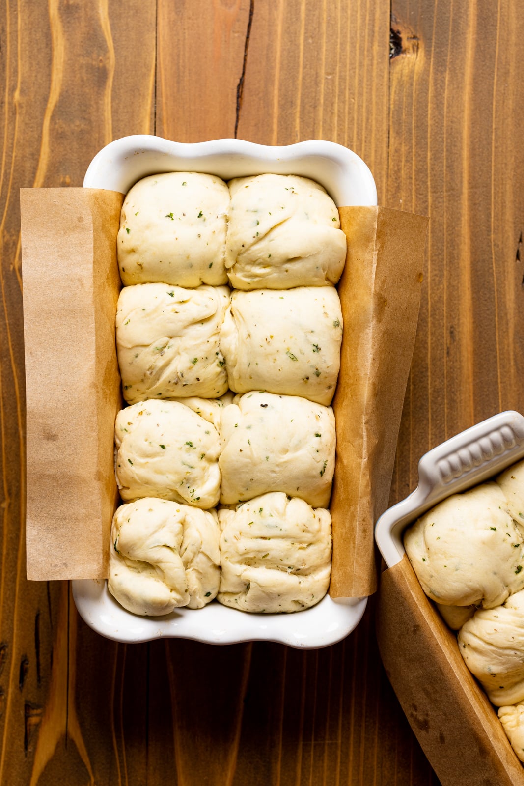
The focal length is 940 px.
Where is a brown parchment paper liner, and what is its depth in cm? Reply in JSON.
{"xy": [94, 377], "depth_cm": 44.8}
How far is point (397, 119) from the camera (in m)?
0.520
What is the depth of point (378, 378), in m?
0.459
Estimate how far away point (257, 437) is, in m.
0.459
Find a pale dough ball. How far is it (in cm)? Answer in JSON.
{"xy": [274, 555], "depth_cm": 45.3}
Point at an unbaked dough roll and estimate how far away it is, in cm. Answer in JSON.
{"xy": [284, 342], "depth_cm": 46.0}
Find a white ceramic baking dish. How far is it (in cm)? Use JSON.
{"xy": [225, 167], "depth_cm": 47.0}
